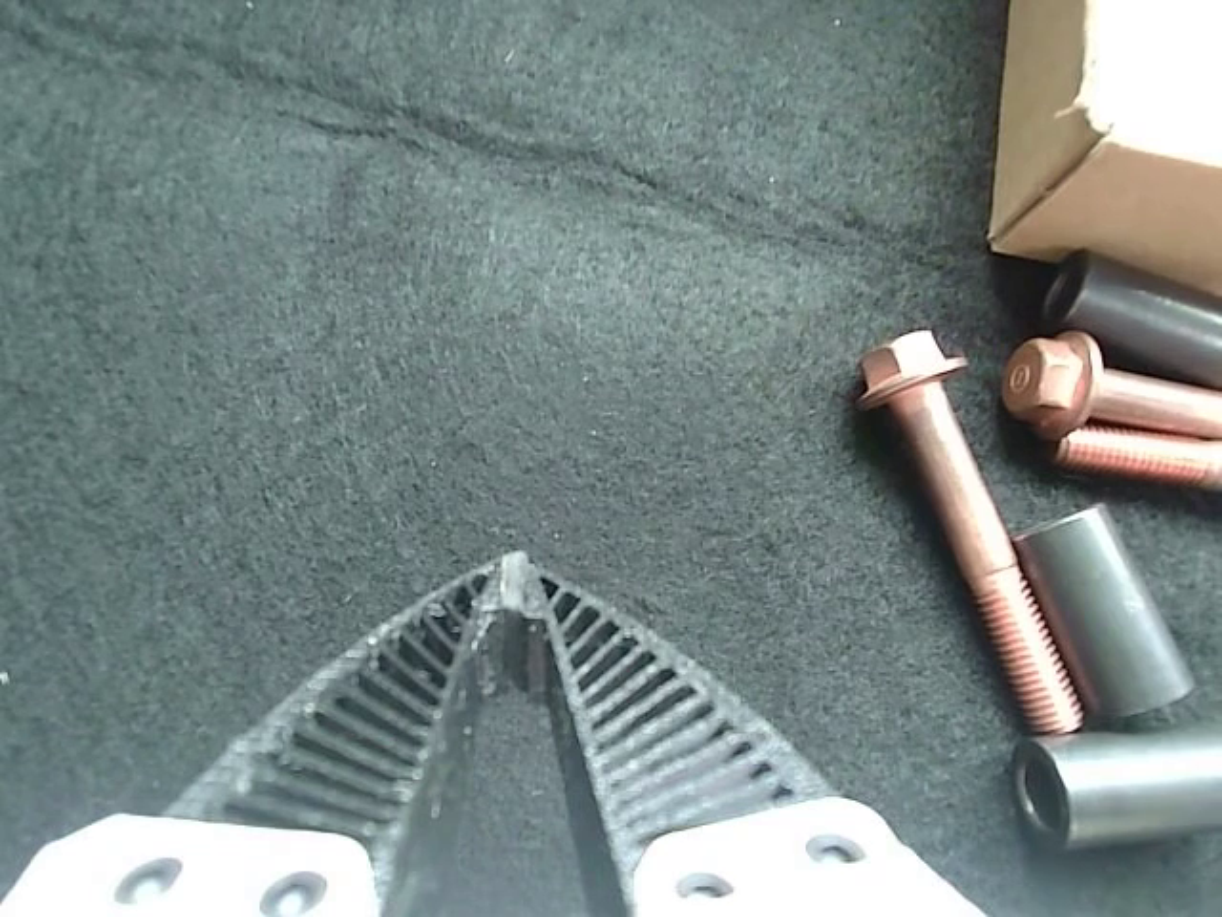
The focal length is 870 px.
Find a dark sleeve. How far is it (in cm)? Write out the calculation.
Pixel: (1104, 612)
Edge pixels: (1059, 522), (1148, 712)
Apparent size = √((1148 - 1059)² + (712 - 522)²) = 210 px
Actual size ≈ 3.5 cm
Depth = focal length × actual size / apparent size = 870 × 3.5 / 210 = 14.5 cm
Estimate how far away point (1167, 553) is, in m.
0.166
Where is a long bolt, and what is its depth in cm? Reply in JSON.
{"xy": [965, 526], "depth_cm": 15.8}
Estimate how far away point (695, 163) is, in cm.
17.0
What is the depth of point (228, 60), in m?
0.166
